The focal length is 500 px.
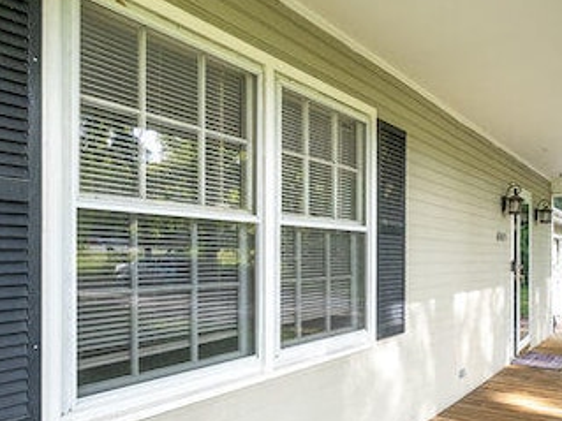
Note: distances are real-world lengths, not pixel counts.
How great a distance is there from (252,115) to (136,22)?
71 centimetres

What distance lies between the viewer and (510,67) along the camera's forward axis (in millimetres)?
3494

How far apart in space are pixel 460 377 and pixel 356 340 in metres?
2.25

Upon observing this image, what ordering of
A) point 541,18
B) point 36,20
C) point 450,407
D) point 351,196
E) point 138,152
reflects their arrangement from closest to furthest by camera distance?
point 36,20 → point 138,152 → point 541,18 → point 351,196 → point 450,407

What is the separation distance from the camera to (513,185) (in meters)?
6.50

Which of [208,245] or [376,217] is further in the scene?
[376,217]

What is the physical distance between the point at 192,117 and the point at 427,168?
99.5 inches

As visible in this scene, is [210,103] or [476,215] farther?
[476,215]

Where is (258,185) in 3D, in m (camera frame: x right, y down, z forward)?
(-0.10, -0.12, 2.60)

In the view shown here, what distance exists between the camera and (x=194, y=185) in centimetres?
230

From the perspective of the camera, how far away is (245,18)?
2.56 m

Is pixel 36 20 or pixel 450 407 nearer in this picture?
pixel 36 20

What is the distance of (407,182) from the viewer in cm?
394

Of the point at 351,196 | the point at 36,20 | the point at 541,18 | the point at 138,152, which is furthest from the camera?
the point at 351,196

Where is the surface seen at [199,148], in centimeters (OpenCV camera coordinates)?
(-34, -27, 234)

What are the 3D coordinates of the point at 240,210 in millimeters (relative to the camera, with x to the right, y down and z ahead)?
(-182, 8, 2526)

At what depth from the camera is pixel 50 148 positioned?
1.78 metres

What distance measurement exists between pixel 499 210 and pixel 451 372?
2.39 metres

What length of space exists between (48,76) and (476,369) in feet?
16.6

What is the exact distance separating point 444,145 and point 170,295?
326cm

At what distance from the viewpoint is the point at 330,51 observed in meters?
3.11

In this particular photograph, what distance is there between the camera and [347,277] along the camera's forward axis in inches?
131

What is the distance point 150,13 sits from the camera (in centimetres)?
216
